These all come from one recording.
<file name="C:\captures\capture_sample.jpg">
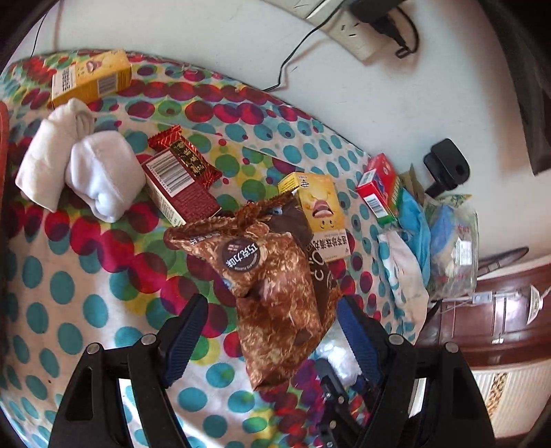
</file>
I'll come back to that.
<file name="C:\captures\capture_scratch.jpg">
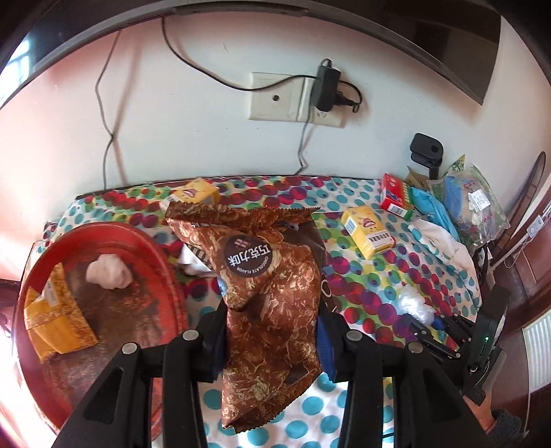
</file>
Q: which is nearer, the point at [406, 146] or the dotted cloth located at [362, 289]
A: The dotted cloth located at [362, 289].
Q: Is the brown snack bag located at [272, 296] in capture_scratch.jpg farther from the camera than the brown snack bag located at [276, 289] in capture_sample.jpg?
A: No.
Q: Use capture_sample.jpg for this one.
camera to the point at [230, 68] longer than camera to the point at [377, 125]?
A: No.
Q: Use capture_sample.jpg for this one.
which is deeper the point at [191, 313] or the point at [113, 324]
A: The point at [113, 324].
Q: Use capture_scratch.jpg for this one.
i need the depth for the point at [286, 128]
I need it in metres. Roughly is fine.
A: 0.34 m.
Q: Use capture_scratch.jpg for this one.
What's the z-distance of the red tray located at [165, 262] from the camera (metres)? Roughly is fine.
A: 0.23 m.
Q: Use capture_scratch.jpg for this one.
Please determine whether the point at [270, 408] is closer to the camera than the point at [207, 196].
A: Yes.
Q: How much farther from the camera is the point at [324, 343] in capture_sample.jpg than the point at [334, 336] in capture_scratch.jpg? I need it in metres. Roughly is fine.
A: 0.10 m.
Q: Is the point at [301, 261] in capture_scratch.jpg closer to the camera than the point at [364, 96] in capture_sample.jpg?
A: Yes.
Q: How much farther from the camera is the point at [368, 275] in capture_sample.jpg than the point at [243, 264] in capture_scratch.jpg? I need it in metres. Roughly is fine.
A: 0.17 m.
